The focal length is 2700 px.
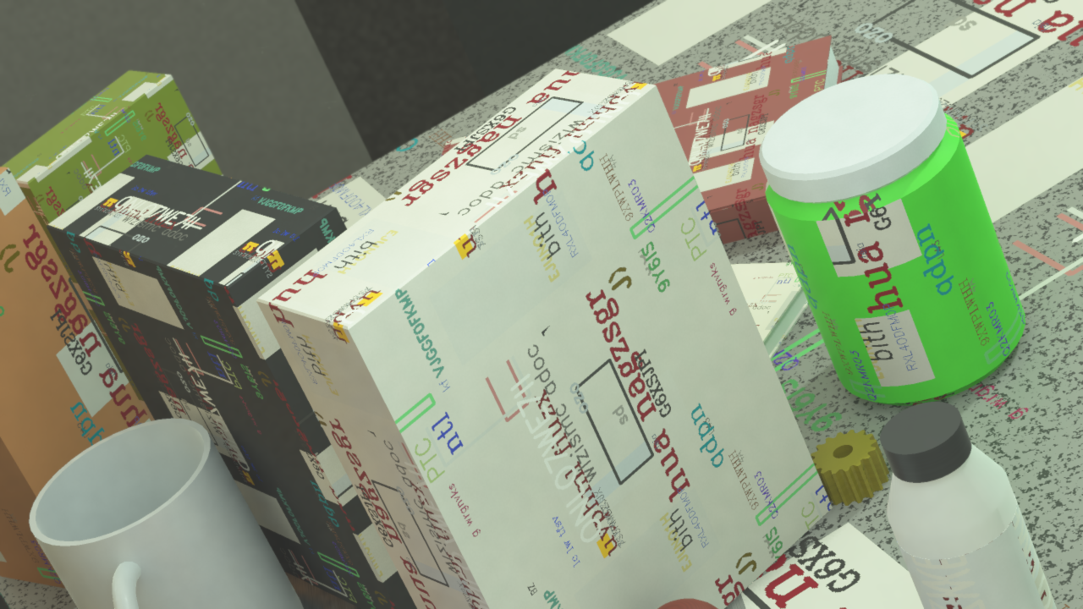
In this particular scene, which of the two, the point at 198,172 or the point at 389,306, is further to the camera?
the point at 198,172

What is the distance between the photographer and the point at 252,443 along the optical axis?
1169mm

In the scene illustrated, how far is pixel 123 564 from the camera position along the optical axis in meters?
1.133

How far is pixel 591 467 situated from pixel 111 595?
239mm

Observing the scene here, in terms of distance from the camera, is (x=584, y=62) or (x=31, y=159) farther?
(x=584, y=62)

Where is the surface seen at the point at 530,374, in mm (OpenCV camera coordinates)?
(-4, 26, 1009)

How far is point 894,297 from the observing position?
1.126 meters

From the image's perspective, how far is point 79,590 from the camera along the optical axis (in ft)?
3.790

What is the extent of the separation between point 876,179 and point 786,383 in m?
0.145

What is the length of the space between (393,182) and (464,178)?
53.6 centimetres

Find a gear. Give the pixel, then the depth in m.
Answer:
(850, 467), 1.112 m

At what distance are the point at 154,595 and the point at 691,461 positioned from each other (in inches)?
9.65

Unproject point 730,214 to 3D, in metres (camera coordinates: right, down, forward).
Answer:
(0.093, -0.045, 1.332)

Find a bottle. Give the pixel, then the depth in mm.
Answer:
(958,517), 955 mm

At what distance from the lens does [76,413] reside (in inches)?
50.43

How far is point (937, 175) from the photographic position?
110.9 cm

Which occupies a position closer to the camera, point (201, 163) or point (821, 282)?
point (821, 282)

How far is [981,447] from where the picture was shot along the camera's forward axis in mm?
1118

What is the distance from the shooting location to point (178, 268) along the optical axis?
1110mm
